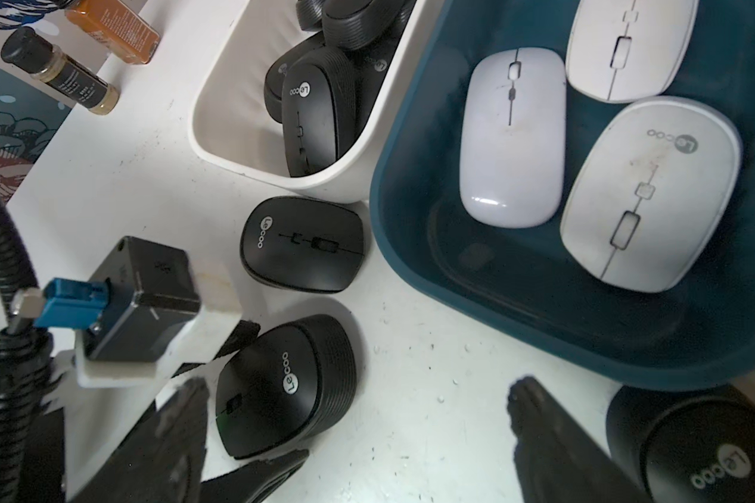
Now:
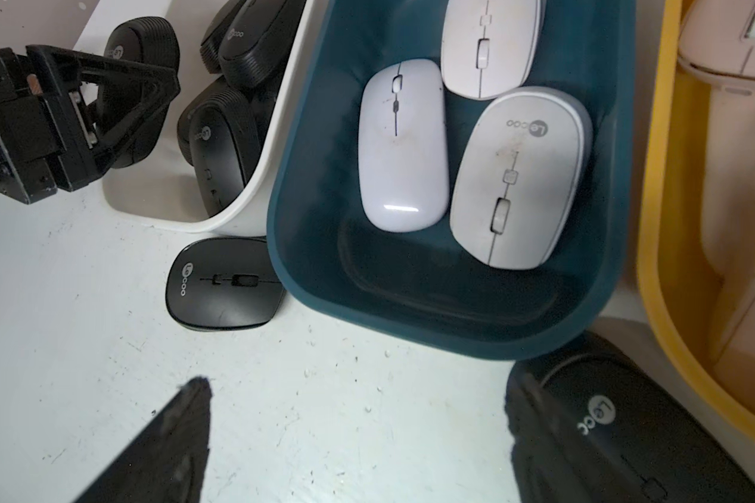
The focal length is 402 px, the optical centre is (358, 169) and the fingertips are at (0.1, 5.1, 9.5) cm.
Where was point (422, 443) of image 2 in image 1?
[498, 446]
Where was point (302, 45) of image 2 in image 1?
[420, 17]
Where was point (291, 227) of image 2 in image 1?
[387, 201]
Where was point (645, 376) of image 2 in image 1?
out of view
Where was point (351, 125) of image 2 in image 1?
[455, 105]
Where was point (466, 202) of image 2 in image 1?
[584, 209]
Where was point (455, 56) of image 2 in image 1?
[585, 51]
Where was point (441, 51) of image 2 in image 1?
[569, 43]
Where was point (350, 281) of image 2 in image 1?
[436, 266]
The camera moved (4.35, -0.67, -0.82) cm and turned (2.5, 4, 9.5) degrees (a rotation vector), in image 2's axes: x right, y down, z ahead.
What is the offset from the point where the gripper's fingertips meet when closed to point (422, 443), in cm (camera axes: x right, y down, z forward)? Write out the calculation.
Same point in image 1: (498, 446)
Lens distortion: small
Without the rotation = (498, 446) rotated by (-2.5, -4, -9.5) degrees = (516, 440)
Shift in x = 516 − 422 = 94 px
Pixels from centre = 516 − 358 = 158 px
Depth = (focal length × move right − pixels from centre × move ahead) / shift = (402 × 4.35 − 158 × (-0.82)) / 94 = (1748.7 − (-129.56)) / 94 = 1878.26 / 94 = 20.0 cm
Right of the camera ≈ 3.2 cm
Down from the camera ≈ 12.7 cm
From the fingertips = (right, down, depth) − fingertips = (3.2, 12.7, 20.0) − (0.1, 5.1, 9.5) = (3.1, 7.6, 10.5) cm
Would closing now pinch that exact spot? no
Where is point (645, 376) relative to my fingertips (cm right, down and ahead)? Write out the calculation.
Same point in image 1: out of view, so can't triangulate
Depth ≈ 16.1 cm
Right of the camera ≈ 11.5 cm
Down from the camera ≈ 7.8 cm
From the fingertips = (right, down, depth) − fingertips = (11.5, 7.8, 16.1) − (0.1, 5.1, 9.5) = (11.4, 2.7, 6.6) cm
Would closing now pinch that exact spot? no
